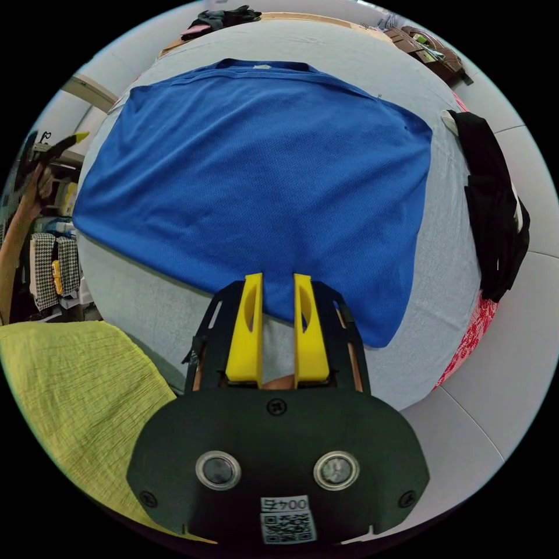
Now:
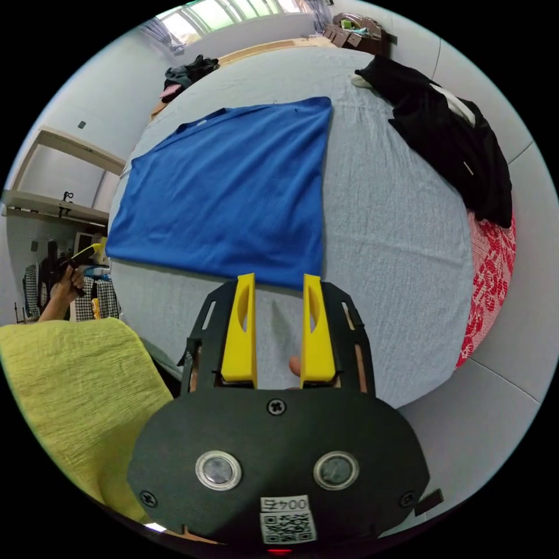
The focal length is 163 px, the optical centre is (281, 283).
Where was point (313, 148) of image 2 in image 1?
[416, 195]
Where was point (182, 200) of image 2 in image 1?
[222, 180]
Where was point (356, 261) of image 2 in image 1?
[409, 322]
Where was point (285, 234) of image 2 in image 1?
[376, 296]
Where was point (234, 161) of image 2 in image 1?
[325, 155]
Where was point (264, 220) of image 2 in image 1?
[360, 272]
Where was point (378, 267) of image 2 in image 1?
[419, 328]
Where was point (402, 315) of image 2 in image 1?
[418, 361]
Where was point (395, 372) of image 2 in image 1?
[398, 396]
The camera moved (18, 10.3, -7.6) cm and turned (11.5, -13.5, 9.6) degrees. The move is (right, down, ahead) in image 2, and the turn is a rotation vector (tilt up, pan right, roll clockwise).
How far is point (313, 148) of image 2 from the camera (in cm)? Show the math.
In image 1: (416, 195)
Lens distortion: too large to triangulate
Depth by eye ~ 24.0 cm
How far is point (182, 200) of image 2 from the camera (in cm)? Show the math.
In image 1: (222, 180)
Lens distortion: too large to triangulate
Depth by eye ~ 31.3 cm
